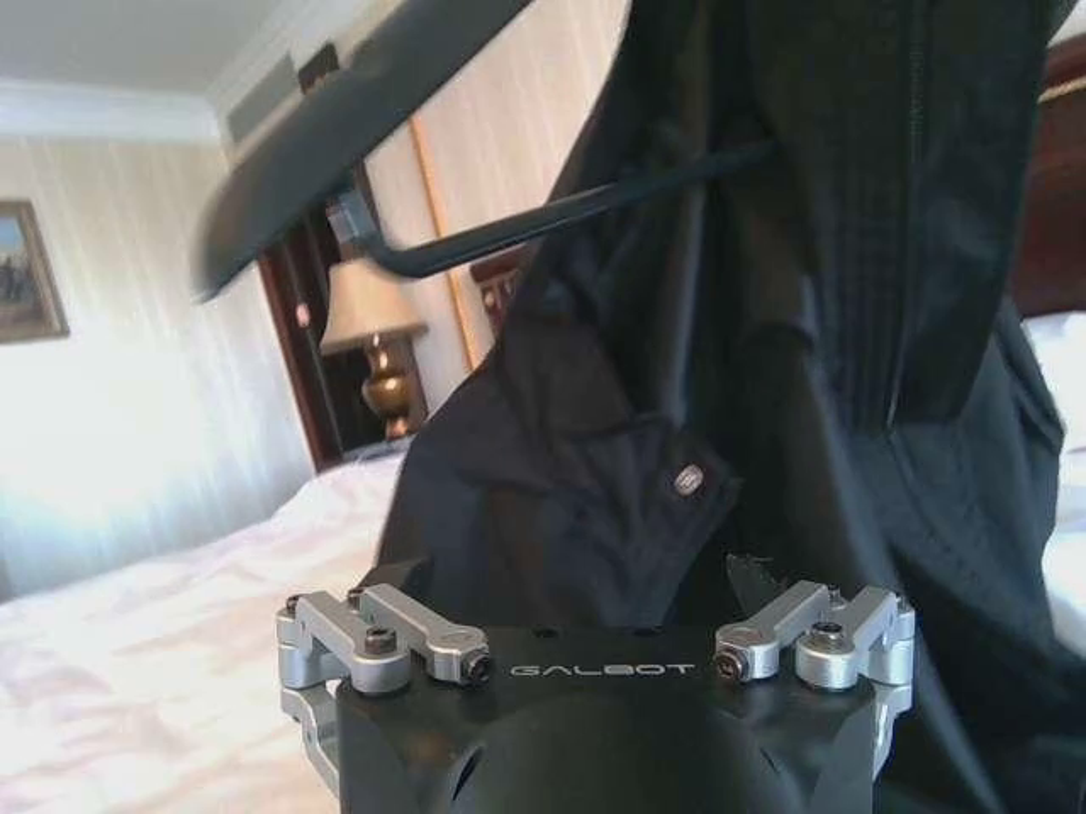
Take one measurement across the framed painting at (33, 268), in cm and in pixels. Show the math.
Real span ≈ 56.8 cm
Edges: (33, 214), (33, 338)
Span in the image = 338 − 214 = 124 px
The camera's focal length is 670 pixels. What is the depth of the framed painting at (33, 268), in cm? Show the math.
Distance from the camera = focal length × real span ÷ span in the image = 670 × 56.8 ÷ 124 = 306.9 cm
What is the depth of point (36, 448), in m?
2.94
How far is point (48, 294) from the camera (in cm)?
301.4
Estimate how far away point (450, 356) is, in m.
2.81
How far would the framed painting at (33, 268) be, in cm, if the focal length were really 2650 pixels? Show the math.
Distance from the camera = focal length × real span ÷ span in the image = 2650 × 56.8 ÷ 124 = 1213.9 cm
